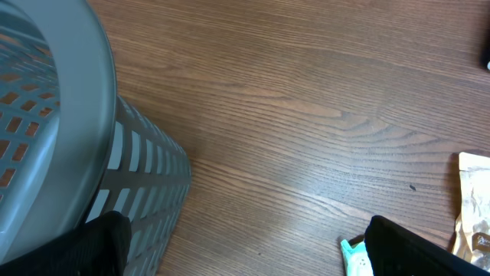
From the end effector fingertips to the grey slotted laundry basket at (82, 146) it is 6cm.
